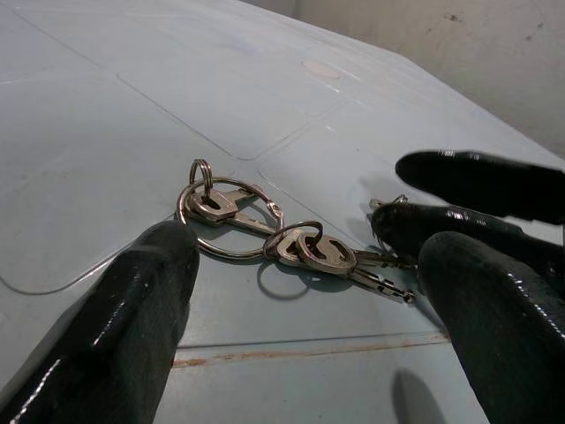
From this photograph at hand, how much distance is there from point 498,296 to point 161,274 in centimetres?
6.6

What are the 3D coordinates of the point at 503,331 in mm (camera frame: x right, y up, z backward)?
(41, -23, -68)

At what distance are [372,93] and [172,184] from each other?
338mm

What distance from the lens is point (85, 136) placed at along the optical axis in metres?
0.16

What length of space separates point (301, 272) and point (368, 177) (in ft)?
0.36

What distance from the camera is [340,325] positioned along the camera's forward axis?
0.12 m

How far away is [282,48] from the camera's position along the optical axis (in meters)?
0.45

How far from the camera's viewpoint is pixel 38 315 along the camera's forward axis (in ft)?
0.29

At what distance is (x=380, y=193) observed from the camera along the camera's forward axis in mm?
211

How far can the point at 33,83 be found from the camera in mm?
178

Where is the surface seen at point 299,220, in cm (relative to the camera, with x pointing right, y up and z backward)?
(0.5, -0.4, -16.1)

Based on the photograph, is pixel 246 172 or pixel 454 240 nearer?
pixel 454 240

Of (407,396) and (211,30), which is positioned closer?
(407,396)

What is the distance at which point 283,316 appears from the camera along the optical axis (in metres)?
0.12

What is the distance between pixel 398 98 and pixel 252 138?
0.31 meters

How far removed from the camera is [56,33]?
0.24 meters

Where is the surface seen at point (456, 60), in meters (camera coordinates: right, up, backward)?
(0.404, 0.364, -0.856)

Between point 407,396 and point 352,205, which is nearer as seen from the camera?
point 407,396

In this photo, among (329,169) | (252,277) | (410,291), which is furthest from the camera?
(329,169)

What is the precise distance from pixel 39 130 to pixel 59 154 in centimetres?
1.9

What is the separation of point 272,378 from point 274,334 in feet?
0.05

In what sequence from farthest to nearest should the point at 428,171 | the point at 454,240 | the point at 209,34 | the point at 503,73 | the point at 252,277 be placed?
the point at 503,73 > the point at 209,34 > the point at 428,171 > the point at 252,277 > the point at 454,240

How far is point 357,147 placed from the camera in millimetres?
257
